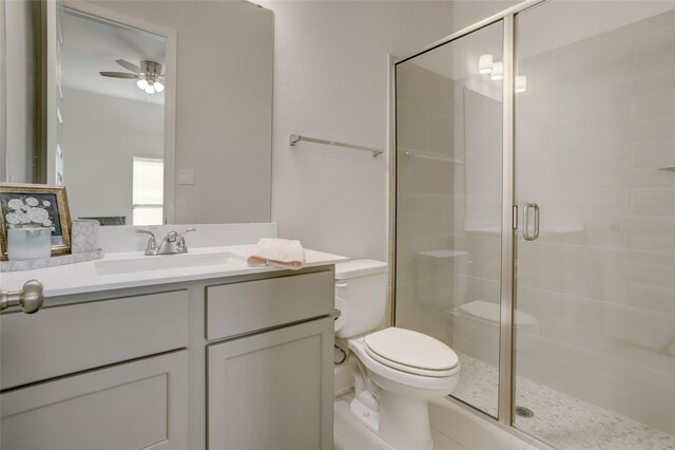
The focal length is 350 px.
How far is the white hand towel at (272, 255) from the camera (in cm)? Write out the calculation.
Edges: (249, 251), (305, 255)
Real size ≈ 17.1 cm
Size in the image = √((305 - 249)² + (255 - 251)²) = 56 px
Distance = focal length × real size / size in the image = 350 × 17.1 / 56 = 106.9 cm
